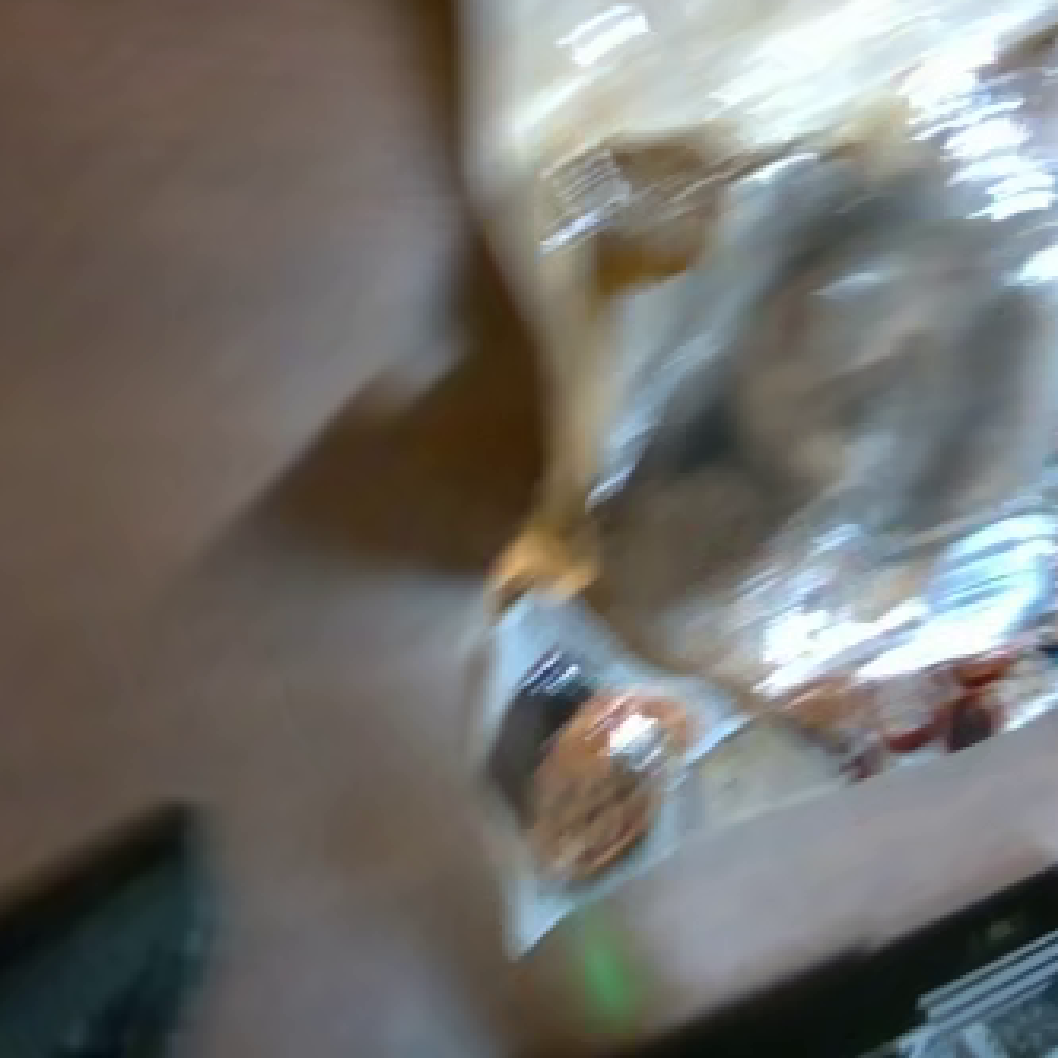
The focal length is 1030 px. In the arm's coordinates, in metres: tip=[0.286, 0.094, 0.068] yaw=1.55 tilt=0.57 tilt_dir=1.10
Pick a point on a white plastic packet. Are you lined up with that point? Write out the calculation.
White plastic packet: pixel (865, 135)
Going straight down, the gripper lands at: (410, 436)
Error right in the image: about 0.069 m
Error up in the image: about 0.034 m
Image right, in the arm's axes = (cos(yaw), sin(yaw)) = (cos(1.55), sin(1.55)) = (0.021, 1.000)
Image up, in the arm's axes = (-sin(yaw), cos(yaw)) = (-1.000, 0.021)
Move = error right * image right + error up * image up = 0.069 * (0.021, 1.000) + 0.034 * (-1.000, 0.021) = (-0.033, 0.070) m
New position = tip + move = (0.286, 0.094) + (-0.033, 0.070) = (0.253, 0.164) m
Distance to move = sqrt((-0.033)^2 + 0.070^2) = 0.077 m
Lined up (within 0.02 m)? 0.077 >= 0.02, so no
